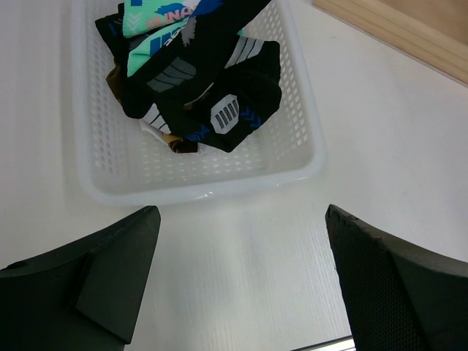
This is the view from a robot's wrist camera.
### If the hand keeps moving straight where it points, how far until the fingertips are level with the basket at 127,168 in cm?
Around 16 cm to go.

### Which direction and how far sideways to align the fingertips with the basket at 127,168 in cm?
It's 14 cm left.

